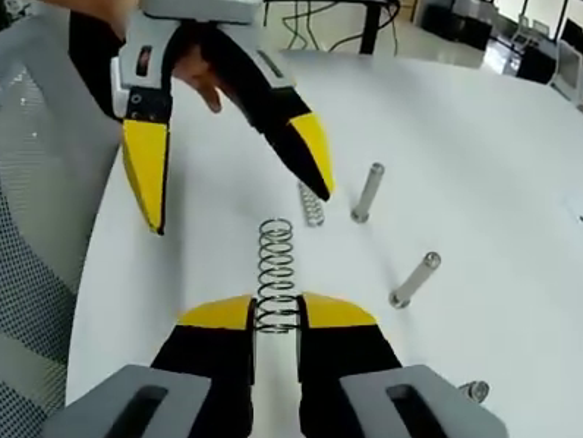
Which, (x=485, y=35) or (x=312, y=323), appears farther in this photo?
(x=485, y=35)

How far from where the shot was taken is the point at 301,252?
0.794ft

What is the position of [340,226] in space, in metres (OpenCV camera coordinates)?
(0.042, 0.007, 0.265)

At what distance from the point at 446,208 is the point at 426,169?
2.41 inches

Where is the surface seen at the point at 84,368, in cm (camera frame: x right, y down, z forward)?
(-12.9, 10.6, 15.3)

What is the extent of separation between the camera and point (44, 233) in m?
0.193

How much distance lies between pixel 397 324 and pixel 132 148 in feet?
0.661

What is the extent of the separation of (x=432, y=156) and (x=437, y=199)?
0.080 metres

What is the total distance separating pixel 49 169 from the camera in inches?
8.06

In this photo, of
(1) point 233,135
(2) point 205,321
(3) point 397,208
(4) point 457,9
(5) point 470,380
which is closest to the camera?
(2) point 205,321

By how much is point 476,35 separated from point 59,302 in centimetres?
556.3

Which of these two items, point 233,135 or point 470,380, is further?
point 233,135

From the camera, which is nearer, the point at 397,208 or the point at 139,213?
the point at 139,213

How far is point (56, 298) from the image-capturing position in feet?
0.628

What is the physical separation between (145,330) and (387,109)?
408mm

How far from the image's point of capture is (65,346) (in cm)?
18.4

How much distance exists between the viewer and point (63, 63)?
217 mm

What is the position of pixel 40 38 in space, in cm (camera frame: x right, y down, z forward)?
(-23.4, -15.5, 18.0)

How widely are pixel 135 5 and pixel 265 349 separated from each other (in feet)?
0.808

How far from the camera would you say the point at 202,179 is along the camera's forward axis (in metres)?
0.282

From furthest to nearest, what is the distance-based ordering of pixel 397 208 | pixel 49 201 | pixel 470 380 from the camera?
pixel 397 208
pixel 49 201
pixel 470 380

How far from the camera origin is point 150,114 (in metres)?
0.123

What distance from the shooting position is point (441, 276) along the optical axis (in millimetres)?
239
